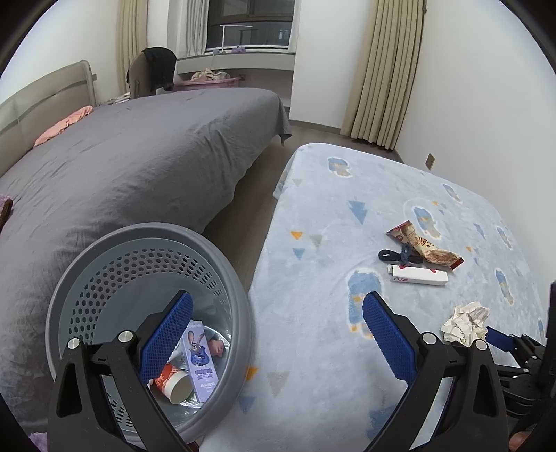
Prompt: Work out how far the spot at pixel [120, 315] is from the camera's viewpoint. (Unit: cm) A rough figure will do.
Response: I'd estimate 26 centimetres.

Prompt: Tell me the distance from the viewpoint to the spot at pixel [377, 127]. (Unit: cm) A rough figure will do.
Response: The depth is 159 centimetres.

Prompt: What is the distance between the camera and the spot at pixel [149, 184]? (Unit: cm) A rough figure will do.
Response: About 36 centimetres from the camera.

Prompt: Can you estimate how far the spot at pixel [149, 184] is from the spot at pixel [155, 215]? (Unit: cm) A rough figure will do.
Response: roughly 7 centimetres

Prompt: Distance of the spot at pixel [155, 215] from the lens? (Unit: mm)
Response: Approximately 391 millimetres.

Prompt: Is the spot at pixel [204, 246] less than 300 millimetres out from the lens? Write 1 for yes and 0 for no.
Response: 1

